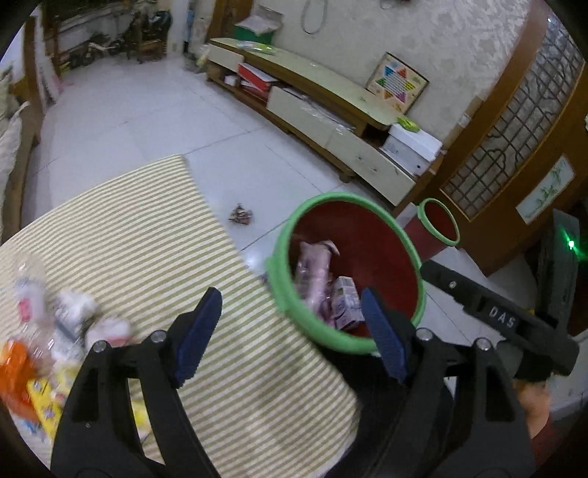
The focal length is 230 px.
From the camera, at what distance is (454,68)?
28.76 inches

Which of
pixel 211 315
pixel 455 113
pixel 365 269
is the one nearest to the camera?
pixel 211 315

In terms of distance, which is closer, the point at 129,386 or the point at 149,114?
the point at 129,386

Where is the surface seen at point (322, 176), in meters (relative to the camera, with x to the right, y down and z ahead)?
(0.153, -0.281, 1.139)

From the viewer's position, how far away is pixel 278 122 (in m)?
1.28

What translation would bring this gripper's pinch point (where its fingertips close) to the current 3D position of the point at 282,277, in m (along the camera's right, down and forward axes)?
(-0.012, 0.019, 0.126)

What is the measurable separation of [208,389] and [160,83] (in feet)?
7.05

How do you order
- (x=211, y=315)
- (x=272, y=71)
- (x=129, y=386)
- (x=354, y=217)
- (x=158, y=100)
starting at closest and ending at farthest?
(x=211, y=315) → (x=129, y=386) → (x=354, y=217) → (x=272, y=71) → (x=158, y=100)

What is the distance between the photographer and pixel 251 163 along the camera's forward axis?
3.443ft

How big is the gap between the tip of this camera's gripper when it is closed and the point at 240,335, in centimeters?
13.6

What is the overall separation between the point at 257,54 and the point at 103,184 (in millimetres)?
1297

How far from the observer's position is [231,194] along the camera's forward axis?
912 millimetres

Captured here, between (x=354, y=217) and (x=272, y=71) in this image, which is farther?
(x=272, y=71)

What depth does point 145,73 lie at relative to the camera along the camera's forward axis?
1493mm

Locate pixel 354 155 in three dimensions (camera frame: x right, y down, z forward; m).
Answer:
(0.305, -0.372, 1.048)

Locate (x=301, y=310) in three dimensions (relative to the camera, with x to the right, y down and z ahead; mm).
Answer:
(10, 88, 238)

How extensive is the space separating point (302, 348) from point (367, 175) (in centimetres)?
98.7

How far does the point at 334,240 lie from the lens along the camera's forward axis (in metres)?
0.45

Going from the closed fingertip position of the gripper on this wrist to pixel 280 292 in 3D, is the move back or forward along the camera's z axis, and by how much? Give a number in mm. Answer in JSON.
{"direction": "forward", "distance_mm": 125}

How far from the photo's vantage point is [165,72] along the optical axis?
5.113 ft

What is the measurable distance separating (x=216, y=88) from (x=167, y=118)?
2.015 feet

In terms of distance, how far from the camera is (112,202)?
0.847 feet

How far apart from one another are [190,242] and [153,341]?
8.66 inches

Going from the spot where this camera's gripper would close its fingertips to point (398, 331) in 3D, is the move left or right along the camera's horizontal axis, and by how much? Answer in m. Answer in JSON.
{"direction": "right", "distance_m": 0.042}

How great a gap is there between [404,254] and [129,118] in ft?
5.32

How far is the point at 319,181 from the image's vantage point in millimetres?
1111

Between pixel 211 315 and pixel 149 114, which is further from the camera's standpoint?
pixel 149 114
